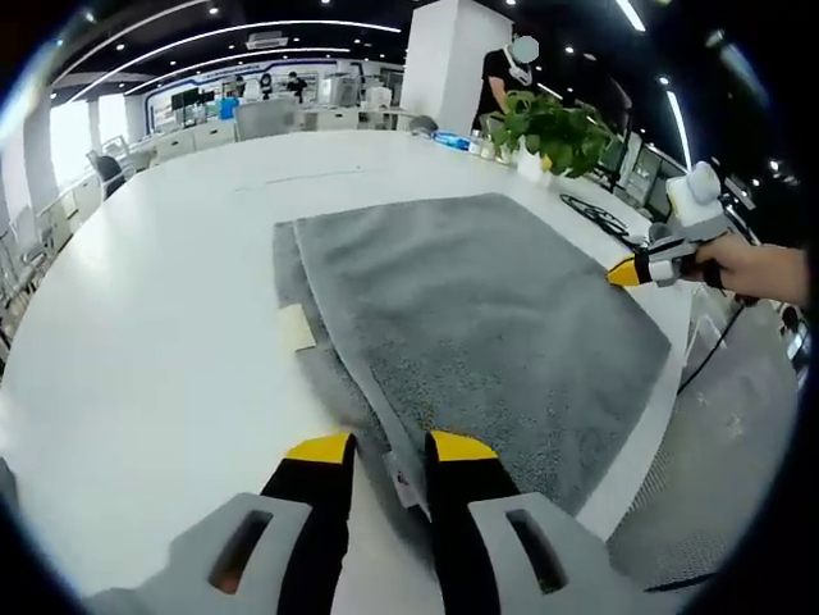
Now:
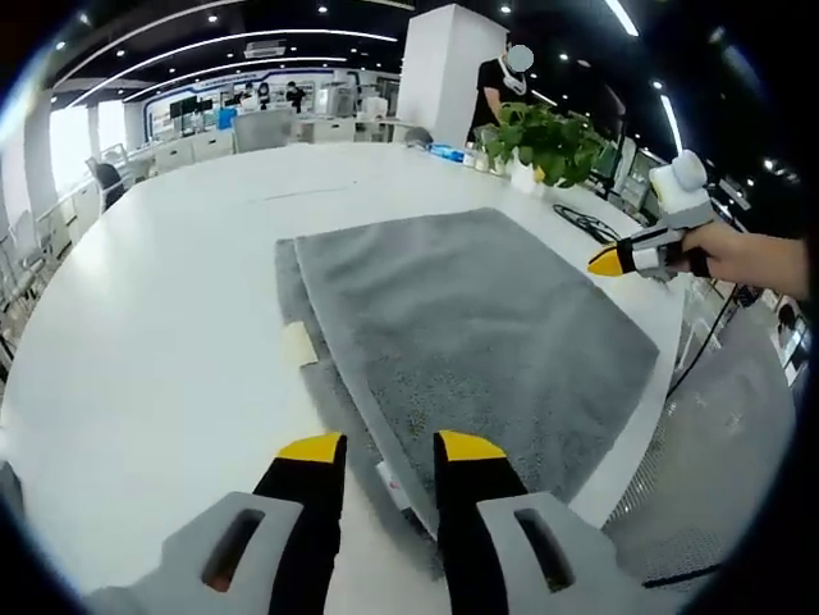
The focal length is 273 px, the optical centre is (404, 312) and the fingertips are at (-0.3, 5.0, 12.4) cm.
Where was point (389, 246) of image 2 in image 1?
[393, 229]
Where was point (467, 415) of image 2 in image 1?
[479, 408]
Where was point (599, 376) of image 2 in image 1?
[614, 368]
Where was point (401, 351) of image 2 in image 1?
[406, 337]
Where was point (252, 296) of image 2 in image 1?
[248, 279]
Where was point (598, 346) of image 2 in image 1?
[611, 337]
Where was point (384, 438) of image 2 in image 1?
[392, 429]
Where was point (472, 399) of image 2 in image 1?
[484, 390]
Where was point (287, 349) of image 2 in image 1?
[283, 332]
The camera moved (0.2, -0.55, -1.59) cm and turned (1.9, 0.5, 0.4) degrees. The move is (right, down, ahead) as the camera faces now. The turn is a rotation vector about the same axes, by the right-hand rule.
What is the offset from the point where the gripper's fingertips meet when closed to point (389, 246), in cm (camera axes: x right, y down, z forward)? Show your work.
In image 1: (393, 229)
Lens distortion: small
Without the rotation = (393, 229) rotated by (-1.9, -0.5, -0.4) degrees = (390, 239)
Disparity in y = 239 - 246 = -7 px, too small to triangulate
Depth ~ 30.8 cm
Right of the camera ~ -1.7 cm
Down from the camera ~ -7.6 cm
Offset = (right, down, depth) - fingertips = (-1.7, -7.6, 30.8) - (-0.3, 5.0, 12.4) = (-1.4, -12.6, 18.4) cm
Between the fingers? no
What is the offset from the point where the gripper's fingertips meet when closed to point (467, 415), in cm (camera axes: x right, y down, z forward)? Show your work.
In image 1: (479, 408)
Lens distortion: small
Without the rotation = (479, 408) rotated by (-1.9, -0.5, -0.4) degrees = (478, 418)
Disparity in x = 478 - 467 = 11 px
Pixels from centre = 478 - 404 = 74 px
Depth = (focal length * move right - pixels from centre * move ahead) / disparity = (273 * 0.2 - 74 * (-1.59)) / 11 = (54.6 - (-117.66)) / 11 = 172.26 / 11 = 15.7 cm
Right of the camera ~ 3.9 cm
Down from the camera ~ 6.4 cm
Offset = (right, down, depth) - fingertips = (3.9, 6.4, 15.7) - (-0.3, 5.0, 12.4) = (4.2, 1.4, 3.3) cm
Between the fingers? no
